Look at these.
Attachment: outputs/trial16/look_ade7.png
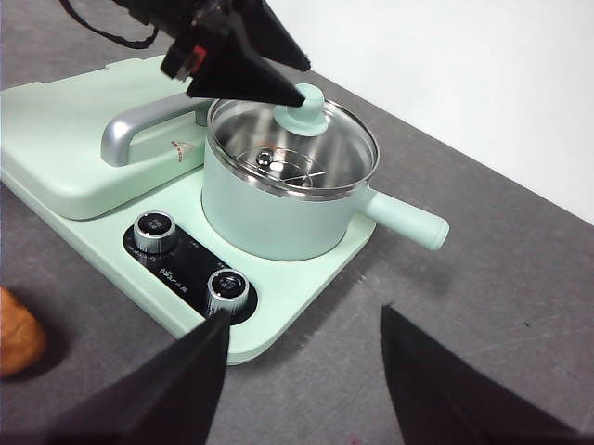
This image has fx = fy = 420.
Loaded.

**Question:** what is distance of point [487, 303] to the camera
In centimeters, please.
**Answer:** 48.9

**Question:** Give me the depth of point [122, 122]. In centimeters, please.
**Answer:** 36.0

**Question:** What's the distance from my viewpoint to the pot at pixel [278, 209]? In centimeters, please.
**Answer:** 34.0

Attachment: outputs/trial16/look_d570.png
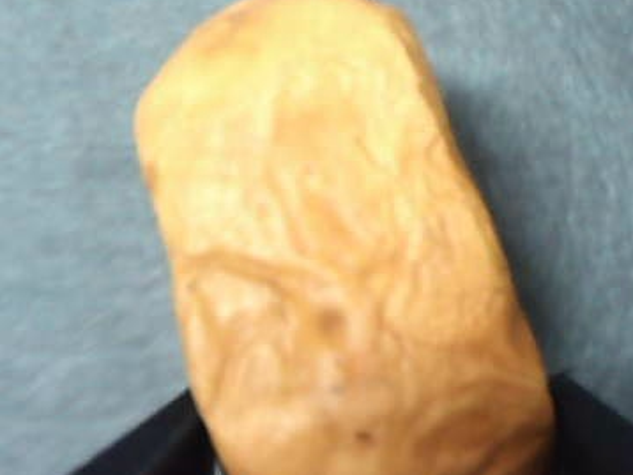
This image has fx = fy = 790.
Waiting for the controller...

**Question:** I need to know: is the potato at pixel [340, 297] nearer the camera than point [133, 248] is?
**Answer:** Yep

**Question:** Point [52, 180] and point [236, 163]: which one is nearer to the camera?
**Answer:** point [236, 163]

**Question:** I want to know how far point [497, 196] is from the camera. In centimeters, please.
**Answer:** 15.6

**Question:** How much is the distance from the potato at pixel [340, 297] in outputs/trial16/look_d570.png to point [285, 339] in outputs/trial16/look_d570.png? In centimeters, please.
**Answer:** 0.9

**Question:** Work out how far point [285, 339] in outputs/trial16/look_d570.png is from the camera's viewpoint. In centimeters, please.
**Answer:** 9.9

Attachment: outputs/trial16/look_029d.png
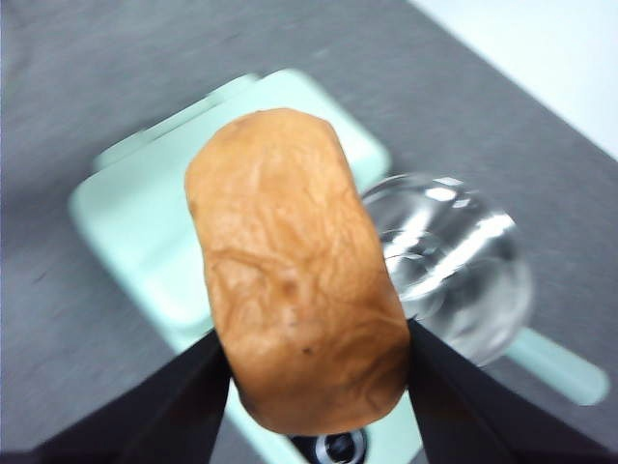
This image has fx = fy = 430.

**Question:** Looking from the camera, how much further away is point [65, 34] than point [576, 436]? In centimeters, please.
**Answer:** 49.2

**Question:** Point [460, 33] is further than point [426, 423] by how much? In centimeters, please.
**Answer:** 57.2

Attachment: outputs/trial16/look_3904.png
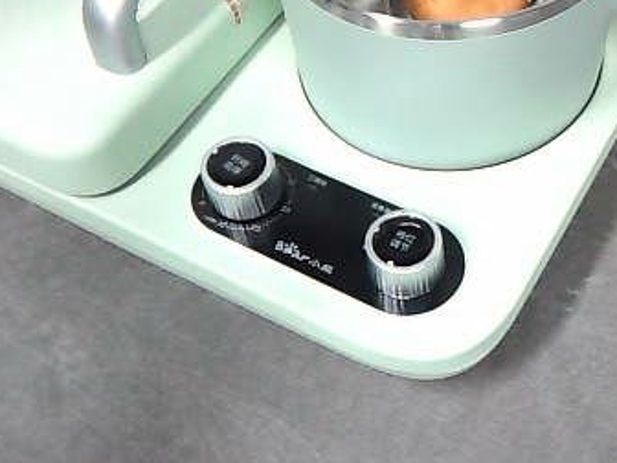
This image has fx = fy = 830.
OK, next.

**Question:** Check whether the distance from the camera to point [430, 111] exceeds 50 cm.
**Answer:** Nope

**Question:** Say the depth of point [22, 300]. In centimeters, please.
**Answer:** 44.9

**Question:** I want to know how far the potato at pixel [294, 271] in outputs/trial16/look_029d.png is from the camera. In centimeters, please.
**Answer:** 10.3

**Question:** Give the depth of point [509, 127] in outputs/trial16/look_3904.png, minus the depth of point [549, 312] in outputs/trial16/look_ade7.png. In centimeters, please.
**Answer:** -13.7

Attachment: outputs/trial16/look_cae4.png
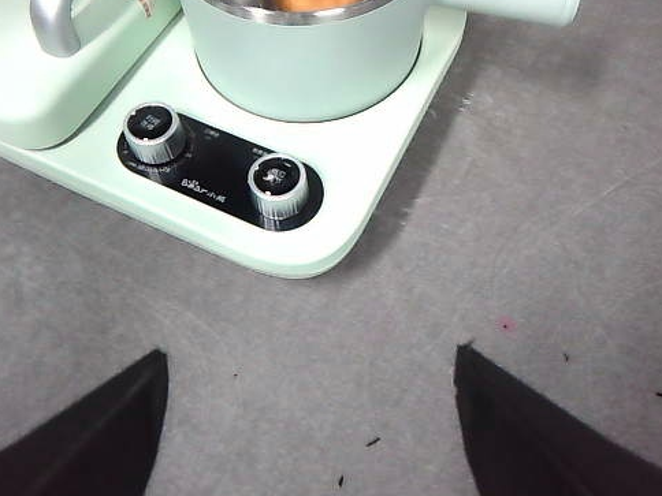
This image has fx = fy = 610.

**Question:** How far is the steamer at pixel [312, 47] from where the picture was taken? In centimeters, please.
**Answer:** 32.6

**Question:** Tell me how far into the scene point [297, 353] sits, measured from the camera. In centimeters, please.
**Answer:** 37.3

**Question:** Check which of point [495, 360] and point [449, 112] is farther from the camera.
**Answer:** point [449, 112]

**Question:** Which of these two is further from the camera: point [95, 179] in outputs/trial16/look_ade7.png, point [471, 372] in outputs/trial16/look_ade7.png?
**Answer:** point [95, 179] in outputs/trial16/look_ade7.png

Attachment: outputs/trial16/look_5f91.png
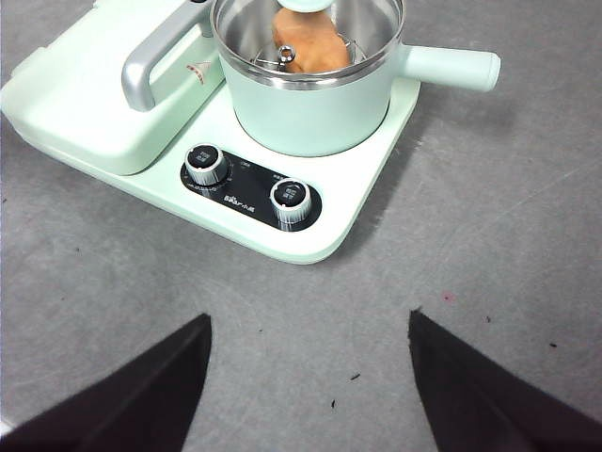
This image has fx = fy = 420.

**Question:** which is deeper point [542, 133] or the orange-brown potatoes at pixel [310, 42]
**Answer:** point [542, 133]

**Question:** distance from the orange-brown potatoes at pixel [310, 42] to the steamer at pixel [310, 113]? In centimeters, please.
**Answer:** 5.9

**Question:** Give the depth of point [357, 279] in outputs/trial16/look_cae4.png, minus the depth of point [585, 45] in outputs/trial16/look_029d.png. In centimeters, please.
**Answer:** -16.1

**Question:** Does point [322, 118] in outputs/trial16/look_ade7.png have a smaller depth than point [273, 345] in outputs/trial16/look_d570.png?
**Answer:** Nope

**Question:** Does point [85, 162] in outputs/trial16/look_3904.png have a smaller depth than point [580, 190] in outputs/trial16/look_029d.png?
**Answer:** Yep

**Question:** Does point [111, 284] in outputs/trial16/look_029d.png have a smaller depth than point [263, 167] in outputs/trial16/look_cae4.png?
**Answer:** Nope

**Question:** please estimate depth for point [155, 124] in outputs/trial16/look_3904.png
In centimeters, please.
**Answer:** 40.2

